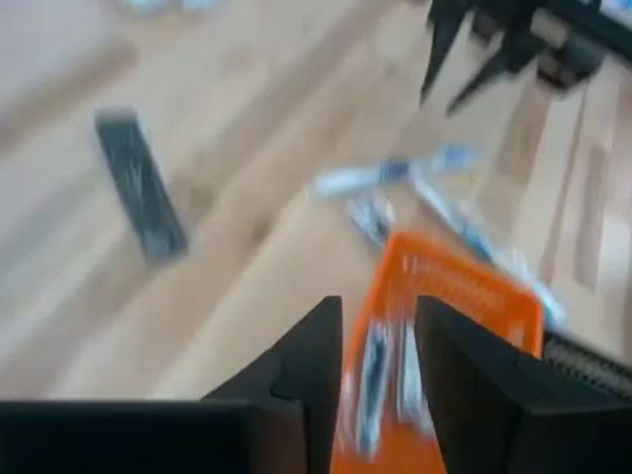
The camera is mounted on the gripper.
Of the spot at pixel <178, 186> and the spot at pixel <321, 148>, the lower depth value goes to the spot at pixel <178, 186>.
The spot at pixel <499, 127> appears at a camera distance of 45.0 centimetres.
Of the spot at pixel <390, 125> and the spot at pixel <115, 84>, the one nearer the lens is the spot at pixel <115, 84>.
